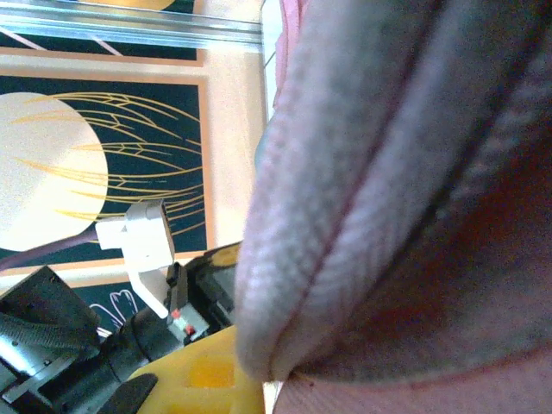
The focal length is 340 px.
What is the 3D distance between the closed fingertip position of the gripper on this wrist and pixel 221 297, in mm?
159

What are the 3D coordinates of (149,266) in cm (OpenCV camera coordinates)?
(-8.5, 3.7, 22.9)

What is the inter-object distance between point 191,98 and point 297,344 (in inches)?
24.58

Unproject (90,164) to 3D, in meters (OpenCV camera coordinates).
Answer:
(-0.316, -0.079, 0.576)

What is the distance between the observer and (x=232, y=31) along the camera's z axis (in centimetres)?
62.4

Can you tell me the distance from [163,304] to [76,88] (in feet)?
1.639

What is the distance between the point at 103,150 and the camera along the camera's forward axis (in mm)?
582

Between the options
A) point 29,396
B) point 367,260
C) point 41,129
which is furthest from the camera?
point 41,129

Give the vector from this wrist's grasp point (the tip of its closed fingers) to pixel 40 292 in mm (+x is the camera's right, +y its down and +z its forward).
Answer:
(-158, 20, 130)

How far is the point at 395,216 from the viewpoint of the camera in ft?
0.194

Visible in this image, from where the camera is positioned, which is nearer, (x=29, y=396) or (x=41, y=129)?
(x=29, y=396)

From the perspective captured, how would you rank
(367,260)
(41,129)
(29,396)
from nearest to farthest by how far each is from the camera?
(367,260) < (29,396) < (41,129)

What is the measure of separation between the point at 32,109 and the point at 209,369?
0.643m

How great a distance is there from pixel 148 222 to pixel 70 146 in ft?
1.467

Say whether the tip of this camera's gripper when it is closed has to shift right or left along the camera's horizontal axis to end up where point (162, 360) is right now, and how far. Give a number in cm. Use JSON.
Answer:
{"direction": "left", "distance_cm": 2.5}

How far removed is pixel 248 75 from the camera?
65.3 cm

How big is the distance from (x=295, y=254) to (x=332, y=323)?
0.015m

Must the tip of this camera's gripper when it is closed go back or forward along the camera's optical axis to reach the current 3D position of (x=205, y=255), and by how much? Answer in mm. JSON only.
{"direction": "forward", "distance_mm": 182}

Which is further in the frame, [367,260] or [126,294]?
[126,294]

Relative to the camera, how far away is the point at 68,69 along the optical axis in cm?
56.3

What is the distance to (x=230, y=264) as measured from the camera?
254 mm

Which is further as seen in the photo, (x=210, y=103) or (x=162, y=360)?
(x=210, y=103)

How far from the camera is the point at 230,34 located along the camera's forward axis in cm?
62.4

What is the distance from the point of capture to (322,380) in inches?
2.38

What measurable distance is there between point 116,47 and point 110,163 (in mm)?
202

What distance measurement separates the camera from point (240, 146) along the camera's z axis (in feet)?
2.127

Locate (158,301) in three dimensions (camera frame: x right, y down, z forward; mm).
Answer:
(-81, 62, 233)
